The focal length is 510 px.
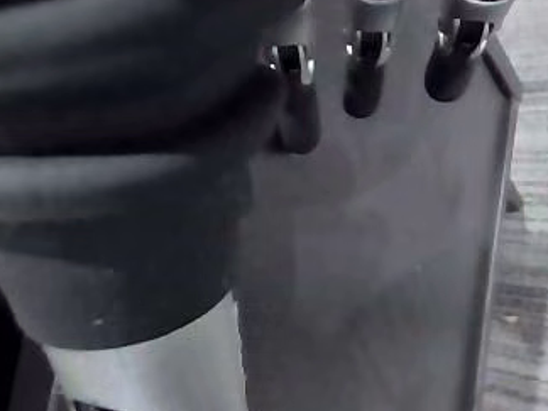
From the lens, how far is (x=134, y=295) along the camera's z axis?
0.061 metres

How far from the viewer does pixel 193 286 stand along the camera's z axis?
6.5 centimetres

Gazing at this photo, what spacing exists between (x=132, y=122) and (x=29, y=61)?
0.010 m

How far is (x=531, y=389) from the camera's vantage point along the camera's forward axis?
56.5 cm

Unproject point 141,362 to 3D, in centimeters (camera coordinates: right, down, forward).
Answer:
(-1.7, 2.0, 6.6)

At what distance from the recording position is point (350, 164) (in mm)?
239

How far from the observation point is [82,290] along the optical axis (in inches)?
2.35

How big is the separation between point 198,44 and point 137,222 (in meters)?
0.020

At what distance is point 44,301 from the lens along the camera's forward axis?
6.1cm

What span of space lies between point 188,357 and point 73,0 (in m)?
0.045

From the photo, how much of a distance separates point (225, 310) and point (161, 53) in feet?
0.127

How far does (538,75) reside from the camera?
62.9cm

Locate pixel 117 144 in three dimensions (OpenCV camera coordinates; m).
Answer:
(-0.016, -0.006, 0.052)

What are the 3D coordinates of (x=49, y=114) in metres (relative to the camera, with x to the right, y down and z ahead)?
(-0.021, -0.009, 0.048)

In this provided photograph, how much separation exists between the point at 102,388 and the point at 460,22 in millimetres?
130

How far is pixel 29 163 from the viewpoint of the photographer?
0.052 m

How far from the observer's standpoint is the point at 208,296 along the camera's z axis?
0.222 feet
